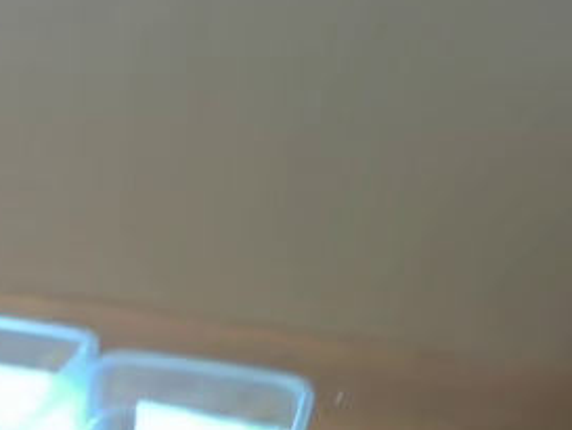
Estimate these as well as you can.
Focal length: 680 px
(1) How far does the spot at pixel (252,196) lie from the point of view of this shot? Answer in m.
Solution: The camera is 0.63 meters from the spot at pixel (252,196).
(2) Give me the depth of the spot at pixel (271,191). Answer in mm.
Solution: Estimated at 625 millimeters.
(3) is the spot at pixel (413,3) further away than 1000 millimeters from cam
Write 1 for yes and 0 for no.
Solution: 0
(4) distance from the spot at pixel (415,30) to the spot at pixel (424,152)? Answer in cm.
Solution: 10 centimeters or so.
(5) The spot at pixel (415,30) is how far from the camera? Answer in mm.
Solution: 556 millimeters, roughly.
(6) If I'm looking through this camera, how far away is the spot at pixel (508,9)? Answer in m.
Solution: The camera is 0.54 meters from the spot at pixel (508,9).
